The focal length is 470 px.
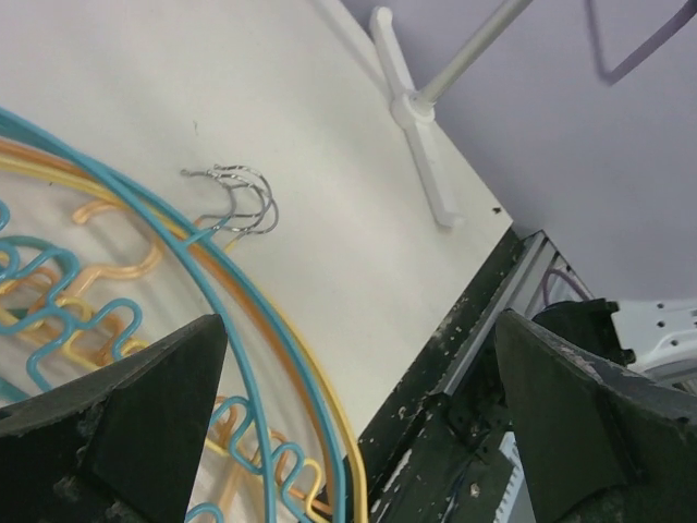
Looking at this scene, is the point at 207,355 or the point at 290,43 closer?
the point at 207,355

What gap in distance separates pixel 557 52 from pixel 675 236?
30.5 cm

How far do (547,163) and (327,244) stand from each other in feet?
1.324

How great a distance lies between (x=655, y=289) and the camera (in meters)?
0.687

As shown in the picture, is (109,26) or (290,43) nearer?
(109,26)

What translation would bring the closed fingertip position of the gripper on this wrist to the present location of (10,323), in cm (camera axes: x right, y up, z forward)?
(-19.7, -1.6, 12.5)

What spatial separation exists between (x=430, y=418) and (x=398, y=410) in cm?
3.2

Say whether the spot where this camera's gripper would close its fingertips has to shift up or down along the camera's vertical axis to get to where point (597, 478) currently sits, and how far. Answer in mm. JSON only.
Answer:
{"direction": "down", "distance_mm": 20}

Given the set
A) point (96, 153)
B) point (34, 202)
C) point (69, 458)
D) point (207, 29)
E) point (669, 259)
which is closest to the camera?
point (69, 458)

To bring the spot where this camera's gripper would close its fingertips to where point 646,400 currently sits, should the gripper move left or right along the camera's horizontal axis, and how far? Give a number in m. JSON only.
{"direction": "right", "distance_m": 0.046}

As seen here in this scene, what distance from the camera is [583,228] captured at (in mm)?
704

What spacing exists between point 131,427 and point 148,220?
0.843ft

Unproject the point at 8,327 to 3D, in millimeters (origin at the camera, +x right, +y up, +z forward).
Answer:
(-187, -36, 264)

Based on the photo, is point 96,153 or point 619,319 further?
point 619,319

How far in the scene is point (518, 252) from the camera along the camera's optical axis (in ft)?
2.312

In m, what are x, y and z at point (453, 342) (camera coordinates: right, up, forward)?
(0.123, -0.094, 0.544)

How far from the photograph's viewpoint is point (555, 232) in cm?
72.9

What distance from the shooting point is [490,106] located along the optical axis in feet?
2.273

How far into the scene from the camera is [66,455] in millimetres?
71

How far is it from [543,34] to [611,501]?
26.41 inches

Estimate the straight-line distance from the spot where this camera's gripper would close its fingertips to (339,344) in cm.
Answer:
28.8

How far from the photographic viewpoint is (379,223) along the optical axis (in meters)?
0.532

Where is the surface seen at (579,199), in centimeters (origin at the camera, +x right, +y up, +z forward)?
(34.5, 9.2, 68.7)

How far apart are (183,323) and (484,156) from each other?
54.7 centimetres

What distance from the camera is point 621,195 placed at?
65.2cm

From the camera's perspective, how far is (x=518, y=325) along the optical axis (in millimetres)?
125

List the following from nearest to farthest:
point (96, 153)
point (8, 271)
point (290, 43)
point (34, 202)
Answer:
point (8, 271), point (34, 202), point (96, 153), point (290, 43)
